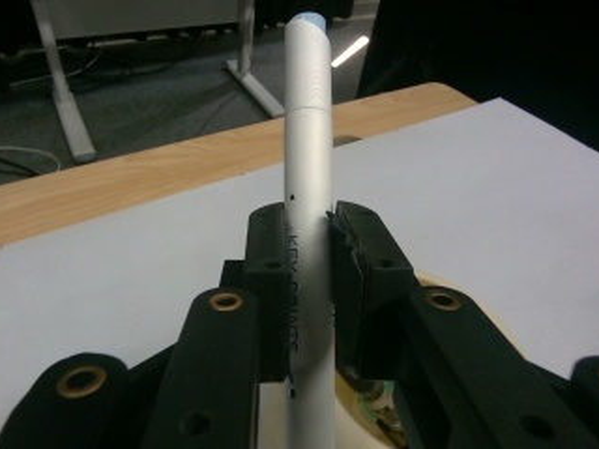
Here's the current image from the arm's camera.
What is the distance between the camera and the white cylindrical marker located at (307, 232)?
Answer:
3.7 inches
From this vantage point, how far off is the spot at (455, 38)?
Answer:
45.3 inches
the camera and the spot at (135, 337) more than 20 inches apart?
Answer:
Nope
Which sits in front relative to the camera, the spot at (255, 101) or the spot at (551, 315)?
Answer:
The spot at (551, 315)
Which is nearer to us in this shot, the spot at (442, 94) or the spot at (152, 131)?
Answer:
The spot at (442, 94)
